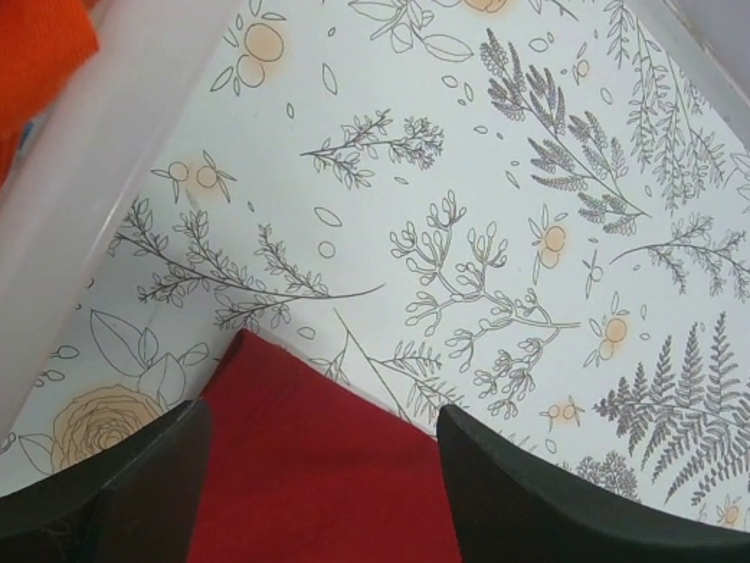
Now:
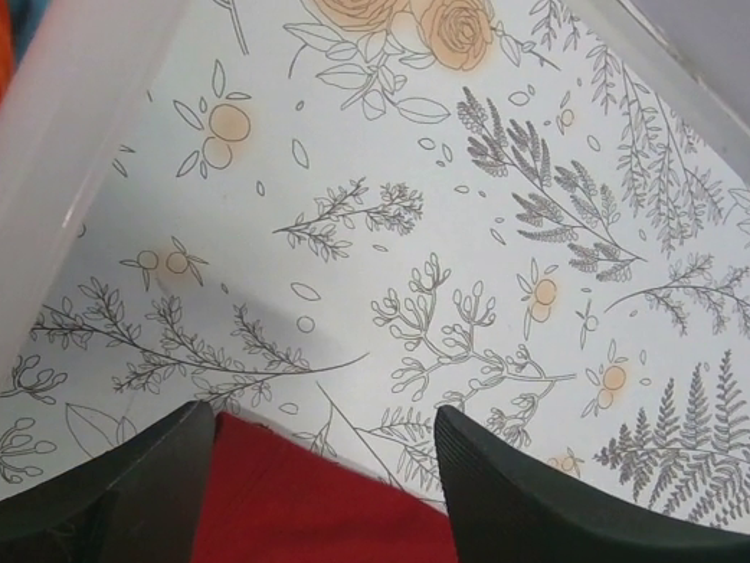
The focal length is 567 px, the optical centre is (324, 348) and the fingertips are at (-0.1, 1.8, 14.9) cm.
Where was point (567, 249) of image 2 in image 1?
[577, 198]
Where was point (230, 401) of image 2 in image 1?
[250, 321]
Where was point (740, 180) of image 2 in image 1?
[741, 146]
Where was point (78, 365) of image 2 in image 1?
[105, 271]
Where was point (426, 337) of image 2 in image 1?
[441, 273]
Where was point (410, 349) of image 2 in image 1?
[425, 283]
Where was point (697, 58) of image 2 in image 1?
[705, 29]
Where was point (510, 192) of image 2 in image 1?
[526, 136]
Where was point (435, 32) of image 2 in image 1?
out of view
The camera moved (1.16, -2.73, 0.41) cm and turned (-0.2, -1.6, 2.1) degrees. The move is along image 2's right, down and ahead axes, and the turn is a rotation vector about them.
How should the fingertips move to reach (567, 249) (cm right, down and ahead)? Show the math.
In image 1: (577, 198)
Lens distortion: small
With the camera's turn undone = (577, 198) rotated by (0.2, 1.6, -2.1) degrees = (591, 184)
Shift in y = 184 - 249 = -65 px
Pixels from centre = 184 - 348 = -164 px
Depth = (focal length · move down - pixels from centre · move ahead) / shift = (567 · (-2.73) - (-164) · 0.41) / (-65) = (-1547.91 - (-67.24)) / (-65) = -1480.67 / (-65) = 22.8 cm
Right of the camera = (x - centre x) · depth / focal length = (567 - 324) · 22.8 / 567 = 9.8 cm
Down from the camera = (y - centre y) · depth / focal length = (249 - 348) · 22.8 / 567 = -4.0 cm
Offset = (right, down, depth) - fingertips = (9.8, -4.0, 22.8) - (-0.1, 1.8, 14.9) = (9.9, -5.8, 7.9) cm
Would the fingertips close on that exact spot? no
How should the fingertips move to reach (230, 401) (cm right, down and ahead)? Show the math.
In image 1: (250, 321)
Lens distortion: small
With the camera's turn undone = (250, 321) rotated by (0.2, 1.6, -2.1) degrees = (265, 322)
Shift in y = 322 - 401 = -79 px
Pixels from centre = 322 - 348 = -26 px
Depth = (focal length · move down - pixels from centre · move ahead) / shift = (567 · (-2.73) - (-26) · 0.41) / (-79) = (-1547.91 - (-10.66)) / (-79) = -1537.25 / (-79) = 19.5 cm
Right of the camera = (x - centre x) · depth / focal length = (230 - 324) · 19.5 / 567 = -3.2 cm
Down from the camera = (y - centre y) · depth / focal length = (401 - 348) · 19.5 / 567 = 1.8 cm
Offset = (right, down, depth) - fingertips = (-3.2, 1.8, 19.5) - (-0.1, 1.8, 14.9) = (-3.1, 0.0, 4.6) cm
Would the fingertips close on that exact spot? no
